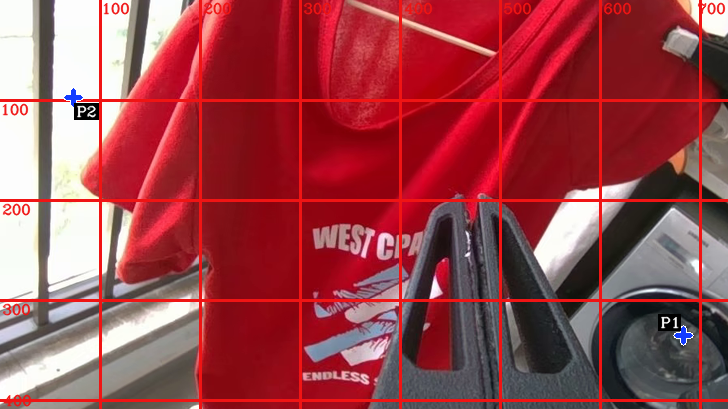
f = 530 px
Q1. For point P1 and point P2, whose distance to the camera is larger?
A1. point P1

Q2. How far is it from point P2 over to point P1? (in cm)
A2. 145.8 cm

